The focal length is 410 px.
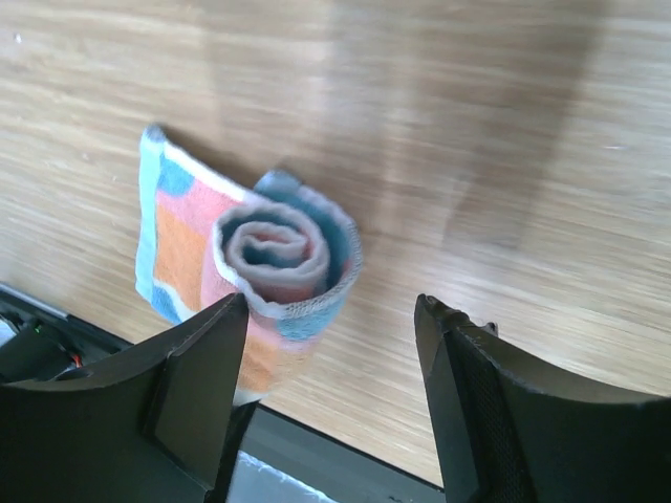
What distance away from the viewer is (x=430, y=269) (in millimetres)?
175

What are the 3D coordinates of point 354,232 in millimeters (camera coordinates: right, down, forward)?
(7, -8, 168)

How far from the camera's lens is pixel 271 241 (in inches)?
6.47

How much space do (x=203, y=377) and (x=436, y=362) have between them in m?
0.067

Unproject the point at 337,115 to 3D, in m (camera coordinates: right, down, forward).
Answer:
(0.000, -0.049, 0.150)

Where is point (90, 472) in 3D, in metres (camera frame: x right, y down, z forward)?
(-0.037, 0.033, 0.061)

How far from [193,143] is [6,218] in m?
0.252

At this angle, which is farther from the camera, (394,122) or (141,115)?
(141,115)

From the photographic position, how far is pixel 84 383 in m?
0.067

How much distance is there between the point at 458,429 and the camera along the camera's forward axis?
101mm

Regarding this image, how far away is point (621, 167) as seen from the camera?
12.0 centimetres

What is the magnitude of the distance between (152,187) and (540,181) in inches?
6.99

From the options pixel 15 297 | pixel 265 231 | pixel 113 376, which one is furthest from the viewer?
pixel 15 297

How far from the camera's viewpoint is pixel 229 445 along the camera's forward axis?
0.206m

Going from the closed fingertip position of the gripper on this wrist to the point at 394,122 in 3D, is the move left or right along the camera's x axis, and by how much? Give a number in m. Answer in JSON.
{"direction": "right", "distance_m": 0.023}

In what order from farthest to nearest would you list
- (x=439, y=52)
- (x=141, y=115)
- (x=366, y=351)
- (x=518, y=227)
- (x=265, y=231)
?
(x=366, y=351) → (x=141, y=115) → (x=265, y=231) → (x=518, y=227) → (x=439, y=52)

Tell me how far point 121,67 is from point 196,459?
0.550 ft

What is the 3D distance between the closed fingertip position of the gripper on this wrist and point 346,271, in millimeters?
17

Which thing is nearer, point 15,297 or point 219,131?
point 219,131

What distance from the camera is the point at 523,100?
12.0 centimetres

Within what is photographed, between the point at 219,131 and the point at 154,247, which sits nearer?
the point at 219,131

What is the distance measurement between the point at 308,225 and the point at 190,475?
99 millimetres

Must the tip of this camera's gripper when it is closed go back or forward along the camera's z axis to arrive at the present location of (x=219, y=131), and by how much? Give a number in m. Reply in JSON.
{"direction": "forward", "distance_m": 0.029}

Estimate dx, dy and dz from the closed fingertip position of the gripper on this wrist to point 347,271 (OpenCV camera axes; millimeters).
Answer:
(7, -10, 12)

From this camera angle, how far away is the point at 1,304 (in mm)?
457

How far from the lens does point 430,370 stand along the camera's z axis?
13.2cm

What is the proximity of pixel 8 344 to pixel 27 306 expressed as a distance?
0.045 meters
